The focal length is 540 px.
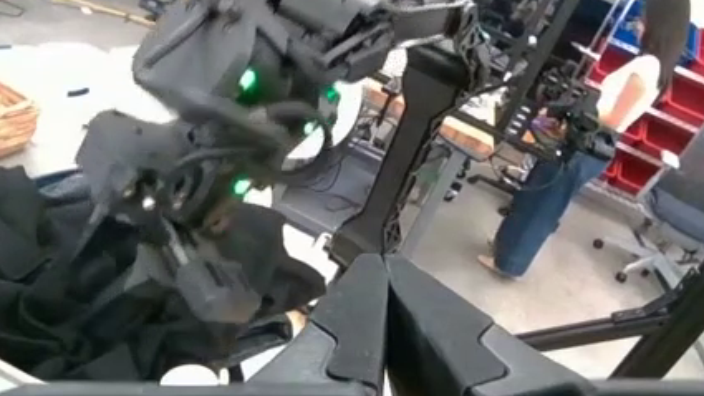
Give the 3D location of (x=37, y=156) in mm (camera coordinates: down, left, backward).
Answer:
(-173, 1323, -2190)

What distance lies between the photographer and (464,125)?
1925 millimetres

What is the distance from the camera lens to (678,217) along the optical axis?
3.120 metres

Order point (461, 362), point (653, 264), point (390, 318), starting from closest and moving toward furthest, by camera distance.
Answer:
point (461, 362)
point (390, 318)
point (653, 264)

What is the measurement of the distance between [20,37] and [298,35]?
353.5cm

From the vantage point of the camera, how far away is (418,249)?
9.437 feet

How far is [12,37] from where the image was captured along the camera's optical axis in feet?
10.053

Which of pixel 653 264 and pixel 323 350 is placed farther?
pixel 653 264

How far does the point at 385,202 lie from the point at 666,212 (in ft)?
10.107

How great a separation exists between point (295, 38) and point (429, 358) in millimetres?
260

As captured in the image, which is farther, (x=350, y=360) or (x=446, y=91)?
(x=446, y=91)

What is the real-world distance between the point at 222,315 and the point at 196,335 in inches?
2.39

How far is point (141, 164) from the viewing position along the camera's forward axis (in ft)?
0.948

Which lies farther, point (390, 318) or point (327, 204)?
point (327, 204)

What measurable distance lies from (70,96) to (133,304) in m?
2.338

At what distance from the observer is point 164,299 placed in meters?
0.343

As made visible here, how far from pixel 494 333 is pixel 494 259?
2998mm

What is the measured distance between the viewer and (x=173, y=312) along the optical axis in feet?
1.158

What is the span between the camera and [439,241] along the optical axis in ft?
9.971

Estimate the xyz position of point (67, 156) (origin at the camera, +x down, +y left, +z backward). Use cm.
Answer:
(-18.0, 124.3, -228.0)

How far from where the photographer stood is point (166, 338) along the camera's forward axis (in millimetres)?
363

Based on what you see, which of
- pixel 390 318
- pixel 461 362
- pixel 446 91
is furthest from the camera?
pixel 446 91

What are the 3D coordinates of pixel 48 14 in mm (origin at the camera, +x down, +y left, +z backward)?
(-1270, 2097, -3583)
